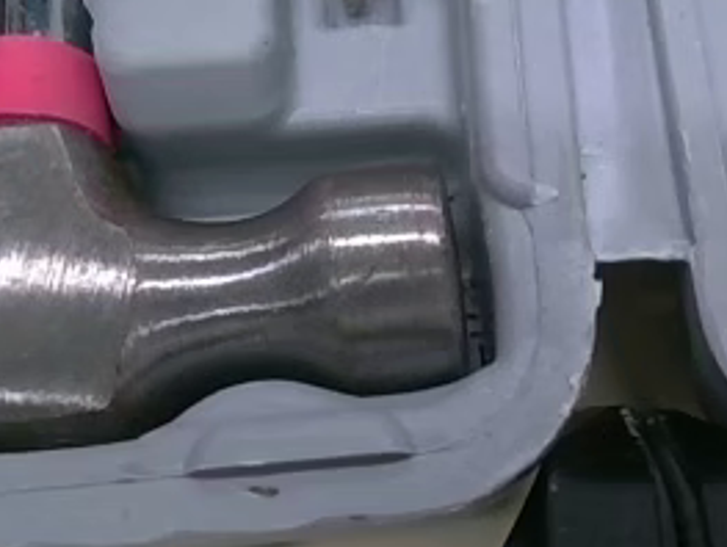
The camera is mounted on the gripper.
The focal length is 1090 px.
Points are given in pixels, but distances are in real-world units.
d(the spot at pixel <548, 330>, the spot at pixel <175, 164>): 0.04 m
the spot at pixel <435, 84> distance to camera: 0.10 m
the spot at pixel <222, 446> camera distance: 0.08 m
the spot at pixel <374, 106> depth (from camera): 0.10 m
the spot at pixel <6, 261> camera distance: 0.09 m
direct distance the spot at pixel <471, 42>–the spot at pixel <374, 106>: 0.01 m
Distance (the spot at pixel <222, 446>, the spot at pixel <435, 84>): 0.04 m
